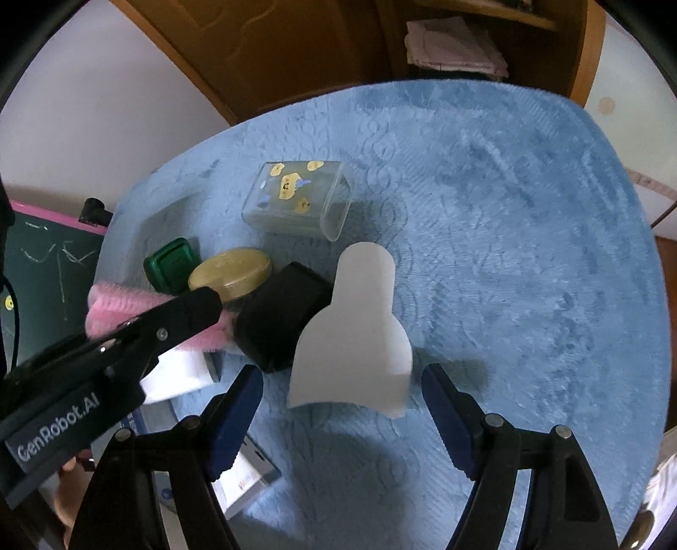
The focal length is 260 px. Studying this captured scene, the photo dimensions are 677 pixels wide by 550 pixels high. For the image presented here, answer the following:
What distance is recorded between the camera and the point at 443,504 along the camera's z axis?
0.10 m

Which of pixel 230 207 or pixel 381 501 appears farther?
pixel 230 207

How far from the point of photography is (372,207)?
0.15 metres

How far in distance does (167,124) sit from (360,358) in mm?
1178

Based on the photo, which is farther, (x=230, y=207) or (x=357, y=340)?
(x=230, y=207)

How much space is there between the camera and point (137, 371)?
0.07 metres

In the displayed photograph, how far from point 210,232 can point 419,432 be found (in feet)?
0.68

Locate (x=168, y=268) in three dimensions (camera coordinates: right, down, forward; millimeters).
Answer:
(-126, -22, 158)

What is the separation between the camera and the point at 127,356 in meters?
0.06

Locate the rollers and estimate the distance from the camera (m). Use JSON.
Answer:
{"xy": [123, 303], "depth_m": 0.080}

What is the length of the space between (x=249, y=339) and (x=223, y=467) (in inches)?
3.05

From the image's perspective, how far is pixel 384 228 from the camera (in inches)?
5.79

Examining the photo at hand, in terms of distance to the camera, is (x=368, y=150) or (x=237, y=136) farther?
(x=237, y=136)

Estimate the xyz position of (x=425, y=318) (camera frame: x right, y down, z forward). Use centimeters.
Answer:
(4.2, 1.0, 13.0)

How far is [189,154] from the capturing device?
9.56 inches

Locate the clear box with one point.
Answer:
(297, 198)

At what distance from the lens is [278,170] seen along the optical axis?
0.15 meters

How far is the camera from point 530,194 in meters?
0.12

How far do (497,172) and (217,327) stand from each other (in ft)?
0.64
